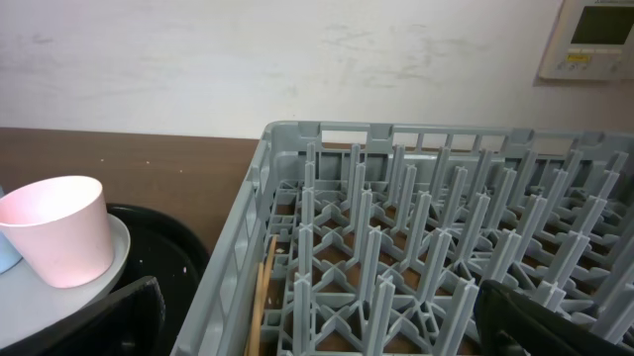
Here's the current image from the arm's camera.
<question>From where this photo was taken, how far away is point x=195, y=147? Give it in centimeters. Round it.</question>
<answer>Approximately 59 centimeters.</answer>
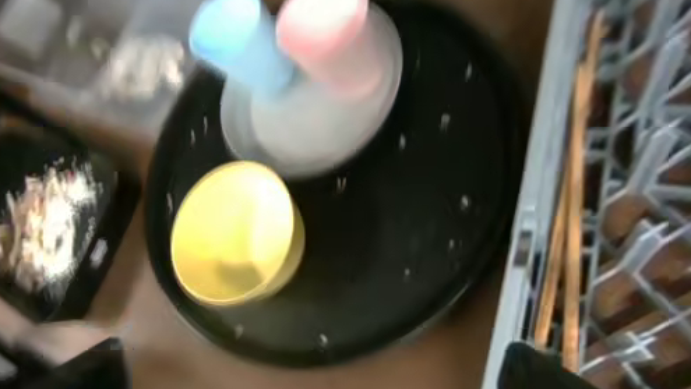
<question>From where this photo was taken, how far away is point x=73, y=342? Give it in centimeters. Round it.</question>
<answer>Approximately 46 centimeters.</answer>
